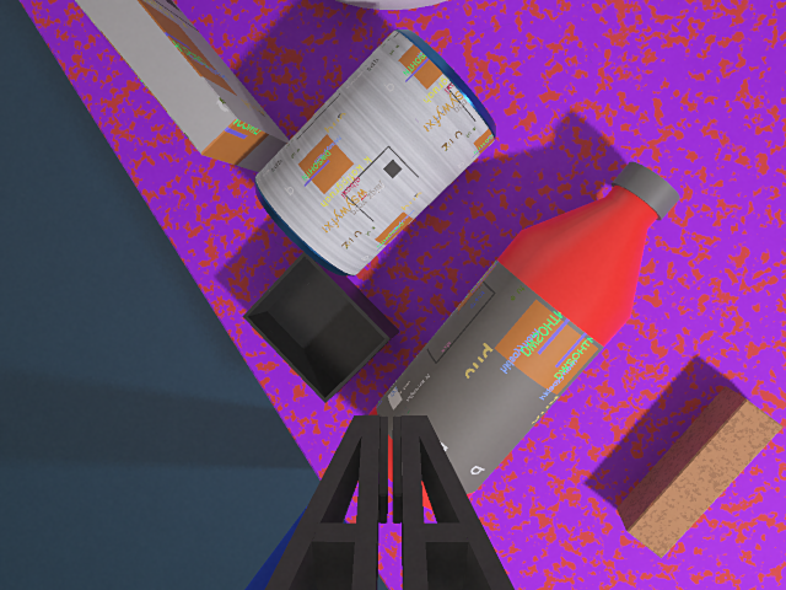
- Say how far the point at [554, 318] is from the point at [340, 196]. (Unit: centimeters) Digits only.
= 11
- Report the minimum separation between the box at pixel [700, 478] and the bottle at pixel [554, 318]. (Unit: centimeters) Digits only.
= 7
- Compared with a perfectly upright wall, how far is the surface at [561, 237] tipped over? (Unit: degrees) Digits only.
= 44
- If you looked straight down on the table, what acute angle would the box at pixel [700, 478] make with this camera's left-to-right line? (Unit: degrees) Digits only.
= 53
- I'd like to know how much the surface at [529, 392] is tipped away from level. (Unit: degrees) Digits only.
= 30
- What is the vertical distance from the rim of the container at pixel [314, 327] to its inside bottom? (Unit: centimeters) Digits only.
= 3
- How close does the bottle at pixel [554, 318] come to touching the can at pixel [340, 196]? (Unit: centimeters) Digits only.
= 4
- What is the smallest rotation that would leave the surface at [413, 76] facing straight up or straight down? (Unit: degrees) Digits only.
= 7
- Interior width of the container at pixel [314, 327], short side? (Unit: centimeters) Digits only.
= 5
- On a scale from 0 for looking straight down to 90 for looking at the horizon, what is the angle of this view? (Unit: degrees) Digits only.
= 11
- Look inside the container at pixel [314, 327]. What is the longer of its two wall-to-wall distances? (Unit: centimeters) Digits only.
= 6
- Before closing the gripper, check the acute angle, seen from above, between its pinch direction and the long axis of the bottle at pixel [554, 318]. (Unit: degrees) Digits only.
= 51
